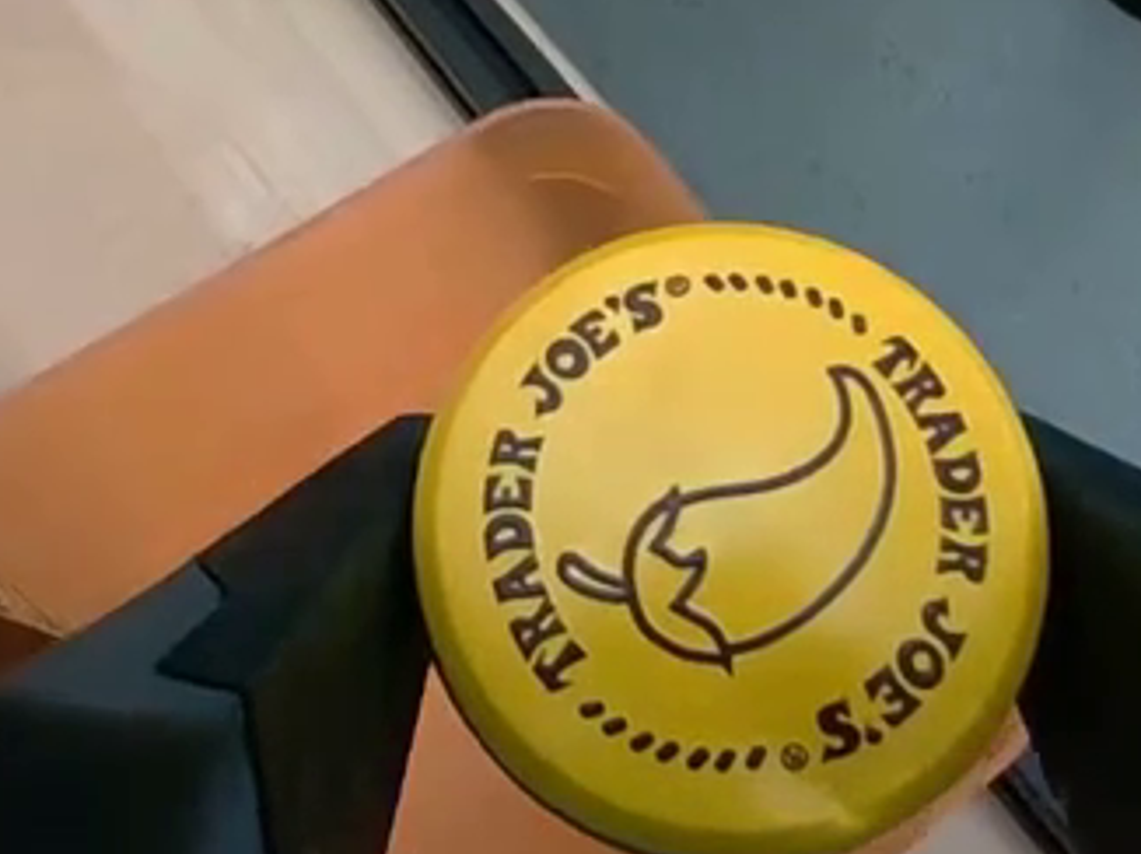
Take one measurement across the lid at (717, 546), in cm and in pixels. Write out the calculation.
Actual span ≈ 4.5 cm
Opposite edges: (418, 546), (1044, 546)
Span in pixels = 1044 - 418 = 626 px
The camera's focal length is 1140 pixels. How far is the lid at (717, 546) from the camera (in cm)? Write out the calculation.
Depth = focal length * actual span / span in pixels = 1140 * 4.5 / 626 = 8.2 cm
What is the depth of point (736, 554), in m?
0.079
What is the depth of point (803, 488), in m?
0.080
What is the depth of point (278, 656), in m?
0.063
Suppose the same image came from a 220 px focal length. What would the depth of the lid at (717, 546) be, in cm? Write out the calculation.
Depth = focal length * actual span / span in pixels = 220 * 4.5 / 626 = 1.6 cm
